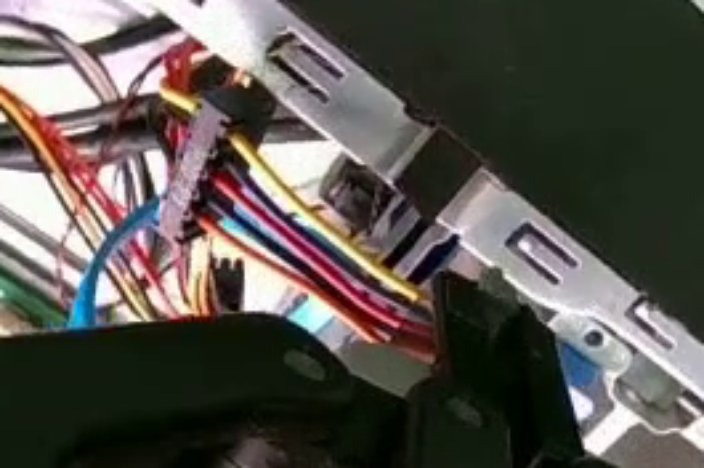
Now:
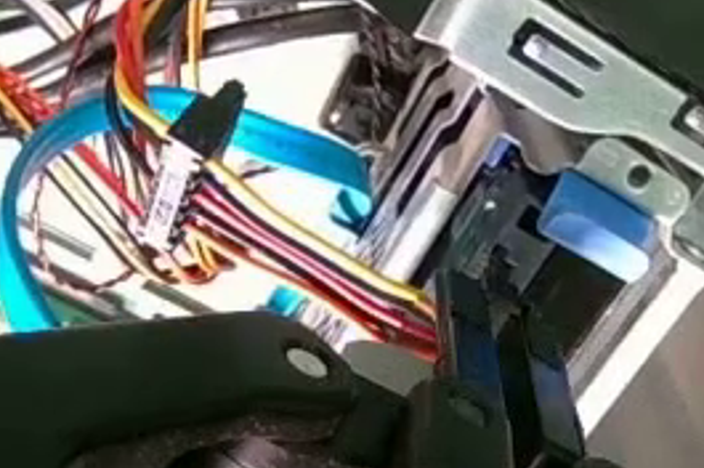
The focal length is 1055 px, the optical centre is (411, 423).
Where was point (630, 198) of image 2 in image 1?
[585, 353]
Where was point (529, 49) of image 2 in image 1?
[523, 244]
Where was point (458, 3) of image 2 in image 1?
[470, 203]
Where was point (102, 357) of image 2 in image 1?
on the gripper
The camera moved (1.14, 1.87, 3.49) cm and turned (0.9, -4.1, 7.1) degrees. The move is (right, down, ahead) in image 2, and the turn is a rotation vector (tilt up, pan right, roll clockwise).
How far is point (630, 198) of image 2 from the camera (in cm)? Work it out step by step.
Same point in image 1: (585, 353)
Lens distortion: small
With the camera's turn undone = (585, 353) rotated by (-0.9, 4.1, -7.1) degrees = (654, 343)
Parallax in y = 343 - 198 = 145 px
Pixels from centre = 343 - 423 = -80 px
Depth = (focal length * move down - pixels from centre * move ahead) / parallax = (1055 * 1.87 - (-80) * 3.49) / 145 = (1972.85 - (-279.2)) / 145 = 2252.05 / 145 = 15.5 cm
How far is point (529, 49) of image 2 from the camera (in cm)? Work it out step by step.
Same point in image 1: (523, 244)
Lens distortion: small
With the camera's turn undone = (523, 244) rotated by (-0.9, 4.1, -7.1) degrees = (577, 242)
Parallax in y = 242 - 49 = 193 px
Pixels from centre = 242 - 423 = -181 px
Depth = (focal length * move down - pixels from centre * move ahead) / parallax = (1055 * 1.87 - (-181) * 3.49) / 193 = (1972.85 - (-631.69)) / 193 = 2604.54 / 193 = 13.5 cm
